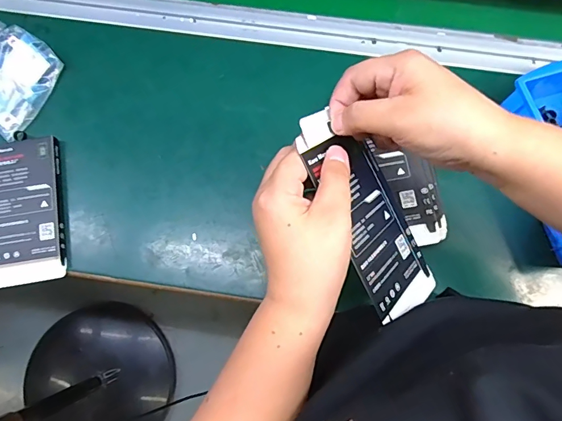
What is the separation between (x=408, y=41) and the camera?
1.613ft

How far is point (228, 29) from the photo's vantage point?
0.484 meters

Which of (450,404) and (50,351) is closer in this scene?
(450,404)

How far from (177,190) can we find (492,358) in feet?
1.109

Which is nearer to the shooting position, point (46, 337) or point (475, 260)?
point (475, 260)

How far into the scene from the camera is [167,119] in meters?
0.460

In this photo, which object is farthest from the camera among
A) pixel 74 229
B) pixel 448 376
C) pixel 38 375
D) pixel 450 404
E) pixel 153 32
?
pixel 38 375

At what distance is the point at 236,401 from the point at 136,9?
458 mm

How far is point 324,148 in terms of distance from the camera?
11.69 inches

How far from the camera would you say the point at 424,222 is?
0.416 m

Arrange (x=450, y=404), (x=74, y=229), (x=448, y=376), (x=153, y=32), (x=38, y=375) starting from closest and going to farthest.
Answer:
(x=450, y=404)
(x=448, y=376)
(x=74, y=229)
(x=153, y=32)
(x=38, y=375)

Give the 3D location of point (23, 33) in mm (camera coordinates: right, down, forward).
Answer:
(-286, -196, 447)

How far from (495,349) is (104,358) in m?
1.086

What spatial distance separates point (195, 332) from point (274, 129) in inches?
33.19

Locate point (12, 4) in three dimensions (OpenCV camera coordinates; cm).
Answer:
(-31.9, -24.4, 47.9)

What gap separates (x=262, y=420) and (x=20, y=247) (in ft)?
1.039

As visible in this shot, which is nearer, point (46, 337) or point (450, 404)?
point (450, 404)

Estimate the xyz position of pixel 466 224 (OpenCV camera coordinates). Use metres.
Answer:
(0.200, 0.015, 0.454)

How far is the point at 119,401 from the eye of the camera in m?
1.067

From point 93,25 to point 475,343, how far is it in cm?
50.8

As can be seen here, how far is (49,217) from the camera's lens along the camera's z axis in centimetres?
41.8

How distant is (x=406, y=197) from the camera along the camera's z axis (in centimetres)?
42.2

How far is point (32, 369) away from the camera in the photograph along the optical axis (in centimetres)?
109.1
